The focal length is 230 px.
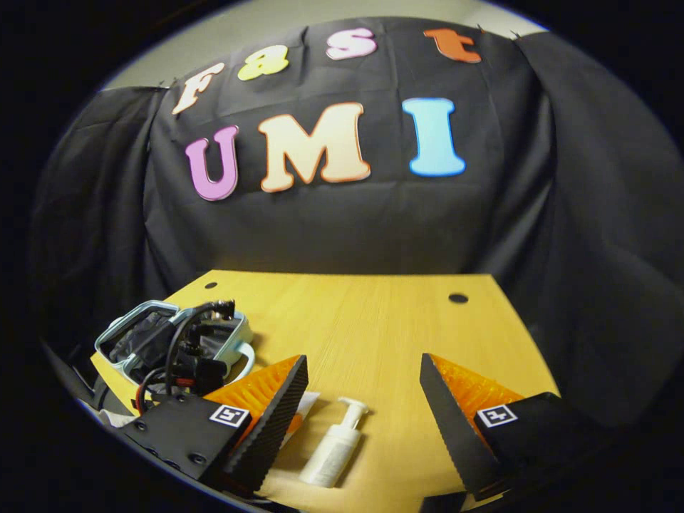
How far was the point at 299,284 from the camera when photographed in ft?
2.326

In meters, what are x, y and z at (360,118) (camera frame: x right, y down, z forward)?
(0.046, -0.503, 0.602)

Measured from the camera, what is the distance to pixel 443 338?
0.393 meters

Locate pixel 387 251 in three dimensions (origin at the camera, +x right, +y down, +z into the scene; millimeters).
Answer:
(148, -17, 720)

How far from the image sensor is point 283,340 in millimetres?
454

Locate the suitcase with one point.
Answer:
[139,335]

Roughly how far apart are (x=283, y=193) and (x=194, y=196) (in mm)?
444

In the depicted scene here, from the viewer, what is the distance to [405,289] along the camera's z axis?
60.3cm

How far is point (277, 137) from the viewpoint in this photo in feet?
2.167

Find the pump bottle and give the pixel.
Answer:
[335,450]

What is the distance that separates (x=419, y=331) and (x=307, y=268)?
492 millimetres

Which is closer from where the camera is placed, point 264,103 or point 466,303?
point 466,303

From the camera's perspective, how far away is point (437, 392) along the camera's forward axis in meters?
0.098

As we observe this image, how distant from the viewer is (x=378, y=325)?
1.536 feet

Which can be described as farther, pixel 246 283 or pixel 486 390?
pixel 246 283

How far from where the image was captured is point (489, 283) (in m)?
0.557

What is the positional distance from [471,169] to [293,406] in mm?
736

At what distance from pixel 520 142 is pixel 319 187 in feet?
2.272

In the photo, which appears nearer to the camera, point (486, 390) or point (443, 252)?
point (486, 390)
